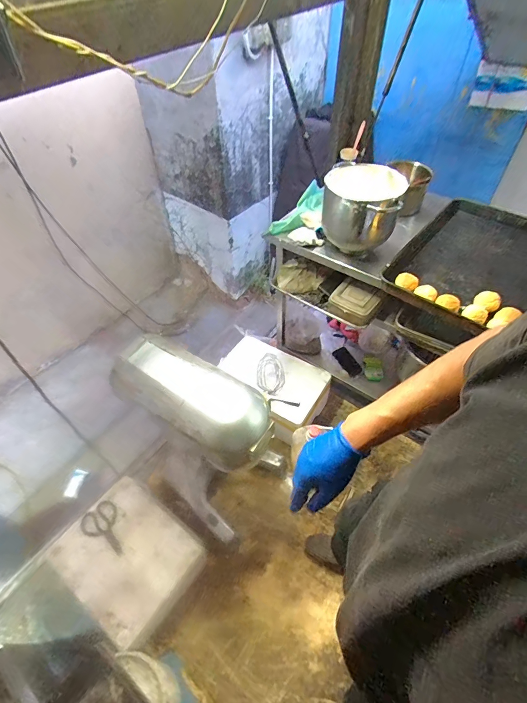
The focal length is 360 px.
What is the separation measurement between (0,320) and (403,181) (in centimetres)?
257.0

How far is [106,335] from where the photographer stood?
2.605m

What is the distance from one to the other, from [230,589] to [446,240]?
1360 millimetres

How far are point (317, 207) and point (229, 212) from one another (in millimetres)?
1193

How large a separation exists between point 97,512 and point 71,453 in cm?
149.0

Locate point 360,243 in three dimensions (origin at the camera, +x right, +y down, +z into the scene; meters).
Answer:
(0.286, -0.319, 1.064)

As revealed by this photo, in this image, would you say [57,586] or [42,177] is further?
[42,177]

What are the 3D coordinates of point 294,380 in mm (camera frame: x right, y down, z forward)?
(122, 112, 1408)

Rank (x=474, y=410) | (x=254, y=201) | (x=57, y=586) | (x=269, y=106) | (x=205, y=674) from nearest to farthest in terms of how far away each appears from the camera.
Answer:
(x=474, y=410)
(x=205, y=674)
(x=57, y=586)
(x=269, y=106)
(x=254, y=201)

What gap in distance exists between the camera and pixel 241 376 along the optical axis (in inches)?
65.48

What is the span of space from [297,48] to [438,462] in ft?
7.392

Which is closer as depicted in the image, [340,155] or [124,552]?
[124,552]

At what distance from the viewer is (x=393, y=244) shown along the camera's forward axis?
3.769ft

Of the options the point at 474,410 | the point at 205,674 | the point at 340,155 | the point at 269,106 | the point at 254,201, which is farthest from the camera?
the point at 254,201

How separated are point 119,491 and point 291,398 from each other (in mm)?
696

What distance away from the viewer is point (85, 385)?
2591mm

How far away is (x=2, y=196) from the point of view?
72.55 inches

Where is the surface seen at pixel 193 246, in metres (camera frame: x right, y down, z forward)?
(-0.493, -0.739, 2.512)

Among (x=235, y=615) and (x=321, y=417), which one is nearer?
(x=235, y=615)

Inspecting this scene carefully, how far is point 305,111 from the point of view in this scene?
2239 millimetres

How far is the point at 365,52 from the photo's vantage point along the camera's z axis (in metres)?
1.042

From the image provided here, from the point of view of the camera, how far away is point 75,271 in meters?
2.223

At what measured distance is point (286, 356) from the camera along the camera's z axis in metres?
1.487
